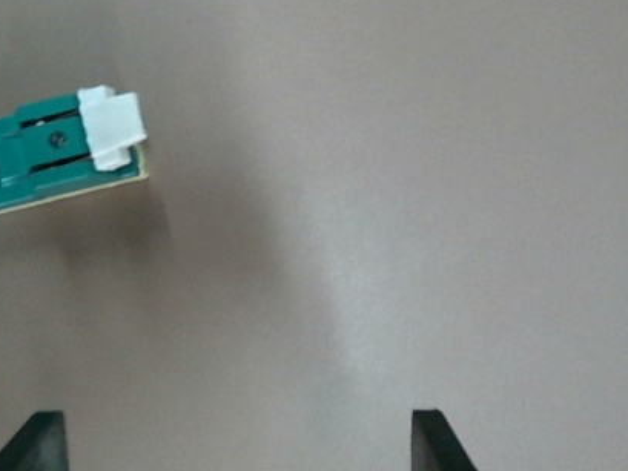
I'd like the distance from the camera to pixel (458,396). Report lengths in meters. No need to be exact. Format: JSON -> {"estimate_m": 0.34}
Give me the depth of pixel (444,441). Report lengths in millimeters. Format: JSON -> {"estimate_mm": 134}
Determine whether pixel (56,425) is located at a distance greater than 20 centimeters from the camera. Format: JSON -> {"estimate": false}
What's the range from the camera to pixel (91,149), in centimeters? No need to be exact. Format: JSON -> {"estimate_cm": 27}
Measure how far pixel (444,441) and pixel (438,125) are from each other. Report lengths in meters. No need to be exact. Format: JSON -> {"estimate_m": 0.23}
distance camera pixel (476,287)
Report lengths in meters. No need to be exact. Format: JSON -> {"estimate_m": 0.34}
